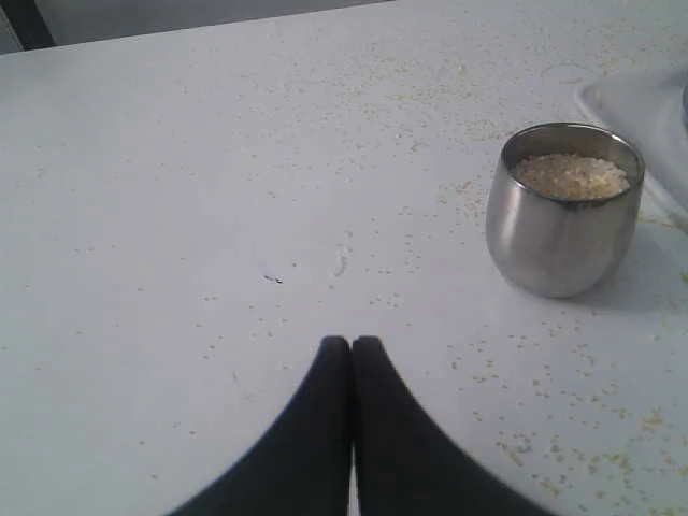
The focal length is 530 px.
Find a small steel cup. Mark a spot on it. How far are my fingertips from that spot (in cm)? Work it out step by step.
Where the fingertips would meet: at (349, 375), depth ≈ 12.0 cm
Small steel cup: at (555, 246), depth ≈ 26.3 cm
Forward = object depth − fingertip depth = 26.3 − 12.0 = 14.3 cm
Right of the fingertips ≈ 10.3 cm
Down from the fingertips ≈ -2.6 cm
Distance = √(forward² + right² + down²) = √(14.3² + 10.3² + (-2.6)²) = 17.8 cm
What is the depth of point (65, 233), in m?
0.382
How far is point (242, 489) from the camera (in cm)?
6.4
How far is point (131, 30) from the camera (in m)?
1.083
